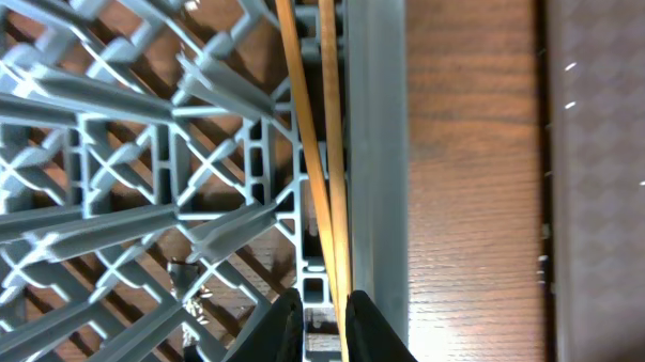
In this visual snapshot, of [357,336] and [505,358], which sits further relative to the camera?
[505,358]

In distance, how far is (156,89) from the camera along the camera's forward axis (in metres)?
0.189

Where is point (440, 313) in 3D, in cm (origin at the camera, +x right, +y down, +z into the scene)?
(6.4, 7.3, 18.8)

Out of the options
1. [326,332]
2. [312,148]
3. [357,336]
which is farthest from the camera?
[326,332]

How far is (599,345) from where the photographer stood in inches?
7.11

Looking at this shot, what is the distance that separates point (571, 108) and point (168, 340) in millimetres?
256

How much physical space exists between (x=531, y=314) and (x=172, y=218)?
19.7 centimetres

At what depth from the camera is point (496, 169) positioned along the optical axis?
183 mm

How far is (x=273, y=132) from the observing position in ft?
0.591

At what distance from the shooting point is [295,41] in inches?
6.63

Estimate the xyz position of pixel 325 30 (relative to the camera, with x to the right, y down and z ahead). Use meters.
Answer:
(0.002, -0.072, 0.167)

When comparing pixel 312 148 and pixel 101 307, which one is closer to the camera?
pixel 312 148

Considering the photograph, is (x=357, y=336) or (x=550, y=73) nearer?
(x=357, y=336)

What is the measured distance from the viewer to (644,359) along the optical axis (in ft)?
0.587

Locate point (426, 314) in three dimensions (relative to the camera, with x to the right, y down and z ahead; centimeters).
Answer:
(5.7, 7.3, 18.9)

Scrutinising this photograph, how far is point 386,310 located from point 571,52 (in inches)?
6.68

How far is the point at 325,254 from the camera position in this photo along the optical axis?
17.2cm

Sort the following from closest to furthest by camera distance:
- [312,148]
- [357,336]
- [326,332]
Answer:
[357,336], [312,148], [326,332]

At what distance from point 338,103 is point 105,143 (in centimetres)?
12.8

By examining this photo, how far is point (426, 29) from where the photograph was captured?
0.600 feet

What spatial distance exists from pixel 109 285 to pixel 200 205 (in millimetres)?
69

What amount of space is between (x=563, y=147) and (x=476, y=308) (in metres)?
0.096

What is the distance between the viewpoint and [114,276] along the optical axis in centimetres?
18.4
